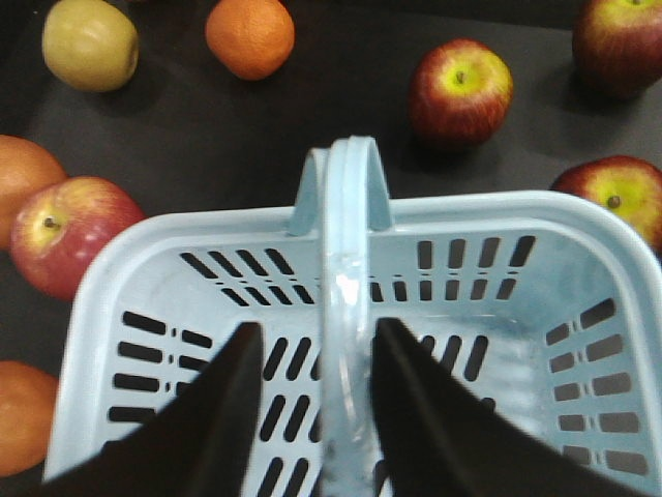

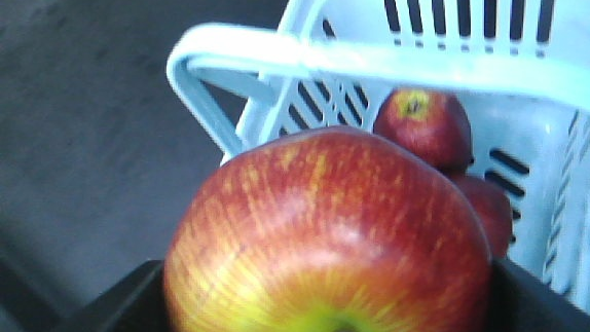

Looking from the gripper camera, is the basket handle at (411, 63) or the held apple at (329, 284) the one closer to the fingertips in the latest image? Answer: the held apple
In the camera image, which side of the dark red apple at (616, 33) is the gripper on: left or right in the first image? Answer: left
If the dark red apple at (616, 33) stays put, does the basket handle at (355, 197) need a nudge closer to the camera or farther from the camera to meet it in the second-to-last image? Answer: farther
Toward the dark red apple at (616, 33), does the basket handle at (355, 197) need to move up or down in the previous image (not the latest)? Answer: up
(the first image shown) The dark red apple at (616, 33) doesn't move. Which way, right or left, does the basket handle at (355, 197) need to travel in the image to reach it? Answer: right
